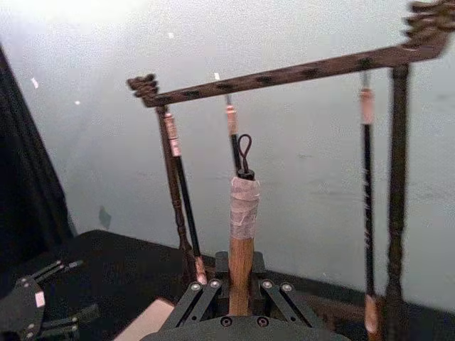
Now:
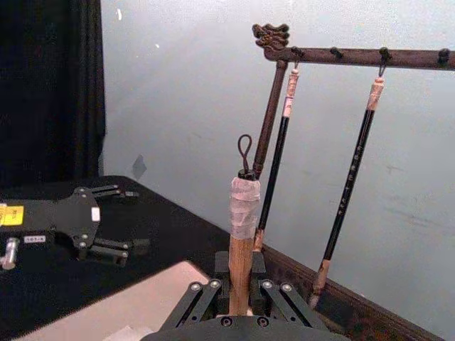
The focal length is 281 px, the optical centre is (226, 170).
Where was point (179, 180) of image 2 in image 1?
[141, 219]
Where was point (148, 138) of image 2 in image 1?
[101, 189]
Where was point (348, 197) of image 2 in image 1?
hidden
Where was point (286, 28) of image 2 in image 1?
[153, 76]
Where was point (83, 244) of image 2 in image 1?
[30, 334]
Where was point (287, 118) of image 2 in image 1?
[179, 156]
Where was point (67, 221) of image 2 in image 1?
[12, 317]
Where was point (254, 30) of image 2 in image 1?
[129, 85]
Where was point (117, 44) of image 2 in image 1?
[43, 109]
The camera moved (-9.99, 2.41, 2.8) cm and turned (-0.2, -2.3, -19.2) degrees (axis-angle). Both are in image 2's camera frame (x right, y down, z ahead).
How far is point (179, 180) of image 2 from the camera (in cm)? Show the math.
In image 1: (141, 219)
Lens distortion: small
Without the rotation = (141, 219) rotated by (0.2, 2.3, 19.2) degrees = (142, 189)
Disparity in x = 142 − 179 = -37 px
Pixels from centre = 142 − 226 = -84 px
Depth = (focal length × move right − pixels from centre × move ahead) ÷ disparity = (281 × (-9.99) − (-84) × 2.8) ÷ (-37) = (-2807.19 − (-235.2)) ÷ (-37) = -2571.99 ÷ (-37) = 69.5 cm
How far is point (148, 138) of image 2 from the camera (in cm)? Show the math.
In image 1: (101, 189)
Lens distortion: small
Without the rotation = (101, 189) rotated by (0.2, 2.3, 19.2) degrees = (115, 148)
Disparity in x = 115 − 148 = -33 px
Pixels from centre = 115 − 226 = -111 px
Depth = (focal length × move right − pixels from centre × move ahead) ÷ disparity = (281 × (-9.99) − (-111) × 2.8) ÷ (-33) = (-2807.19 − (-310.8)) ÷ (-33) = -2496.39 ÷ (-33) = 75.6 cm
